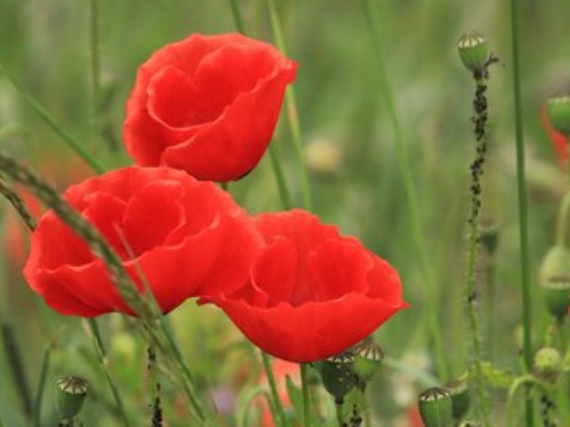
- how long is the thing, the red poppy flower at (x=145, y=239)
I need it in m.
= 0.061
